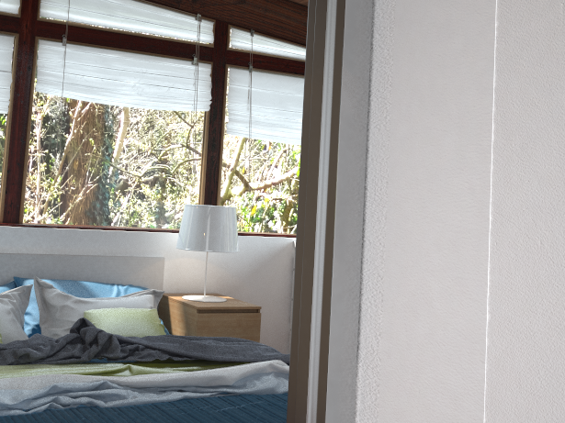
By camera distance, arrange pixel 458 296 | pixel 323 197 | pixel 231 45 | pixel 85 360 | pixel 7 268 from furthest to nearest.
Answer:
pixel 231 45 > pixel 7 268 > pixel 85 360 > pixel 323 197 > pixel 458 296

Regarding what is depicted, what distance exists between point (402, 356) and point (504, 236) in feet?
0.74

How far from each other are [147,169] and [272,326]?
4.64 feet

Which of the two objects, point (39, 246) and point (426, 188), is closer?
point (426, 188)

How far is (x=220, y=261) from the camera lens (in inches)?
217

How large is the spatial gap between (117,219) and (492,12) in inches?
179

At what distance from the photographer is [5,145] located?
4.86m

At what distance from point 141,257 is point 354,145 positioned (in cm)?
421

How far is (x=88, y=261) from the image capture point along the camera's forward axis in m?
4.99

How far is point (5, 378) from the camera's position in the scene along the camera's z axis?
127 inches

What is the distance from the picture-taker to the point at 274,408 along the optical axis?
3.43 m

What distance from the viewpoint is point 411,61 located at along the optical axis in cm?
104

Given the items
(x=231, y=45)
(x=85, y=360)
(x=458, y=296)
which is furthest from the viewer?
(x=231, y=45)

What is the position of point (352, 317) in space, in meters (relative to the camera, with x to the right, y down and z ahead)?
(0.09, 0.14, 1.11)

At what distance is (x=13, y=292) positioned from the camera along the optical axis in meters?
4.41

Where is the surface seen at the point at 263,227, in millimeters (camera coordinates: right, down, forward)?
(-142, 107, 5833)

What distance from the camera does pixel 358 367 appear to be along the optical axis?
1.12m

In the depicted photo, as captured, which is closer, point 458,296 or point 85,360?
point 458,296

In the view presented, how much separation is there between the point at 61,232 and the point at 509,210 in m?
4.35

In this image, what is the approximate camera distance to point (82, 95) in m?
5.05

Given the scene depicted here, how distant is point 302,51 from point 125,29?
1.41 metres

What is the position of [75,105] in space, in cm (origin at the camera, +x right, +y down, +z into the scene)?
(-134, -68, 508)

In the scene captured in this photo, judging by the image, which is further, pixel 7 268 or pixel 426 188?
pixel 7 268
